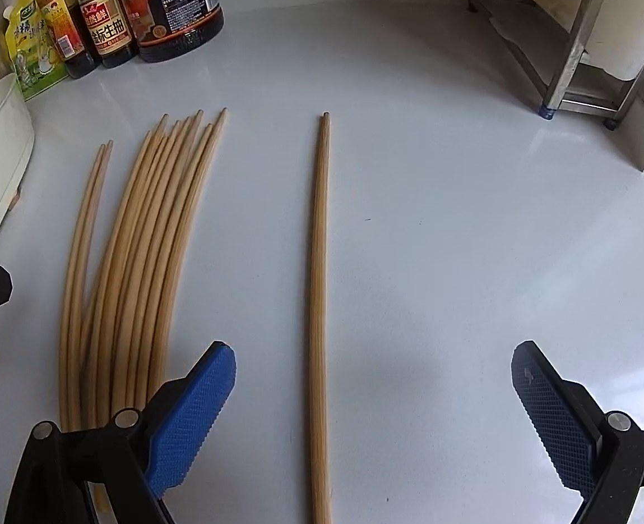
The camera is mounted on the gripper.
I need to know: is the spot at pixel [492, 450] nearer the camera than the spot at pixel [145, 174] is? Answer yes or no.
Yes
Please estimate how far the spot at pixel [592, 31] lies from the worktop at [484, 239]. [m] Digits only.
0.159
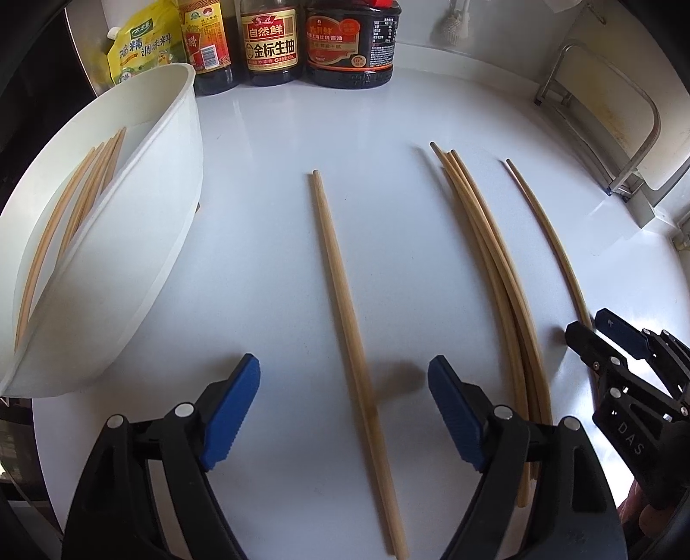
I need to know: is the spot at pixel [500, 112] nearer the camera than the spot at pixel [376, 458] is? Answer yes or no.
No
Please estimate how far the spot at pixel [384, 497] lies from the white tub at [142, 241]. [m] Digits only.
0.160
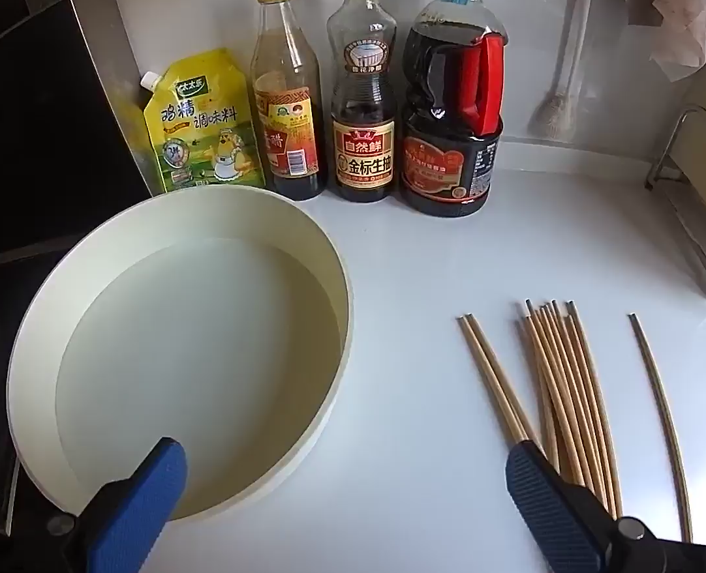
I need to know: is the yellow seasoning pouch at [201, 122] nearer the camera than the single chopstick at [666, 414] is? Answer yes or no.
No
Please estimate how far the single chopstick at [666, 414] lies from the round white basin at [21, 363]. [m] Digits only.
0.562
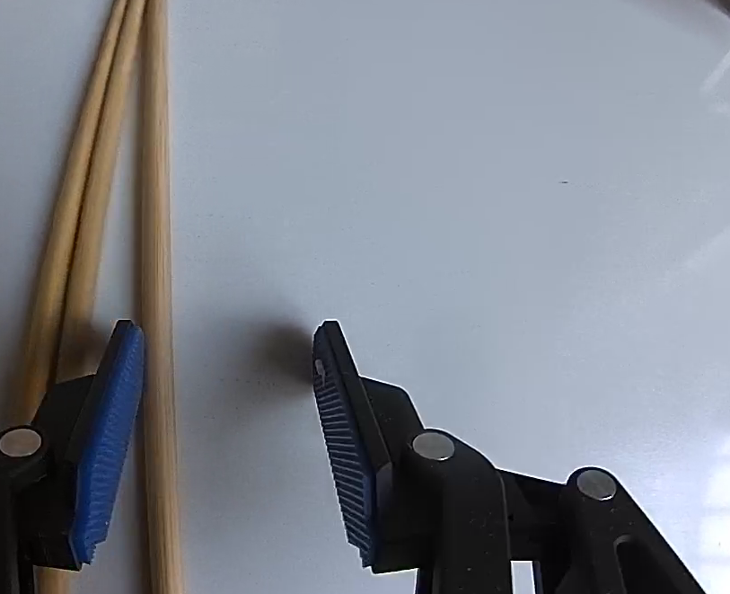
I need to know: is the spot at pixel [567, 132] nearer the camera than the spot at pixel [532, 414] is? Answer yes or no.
No
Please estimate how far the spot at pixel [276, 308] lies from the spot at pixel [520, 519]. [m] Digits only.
0.078
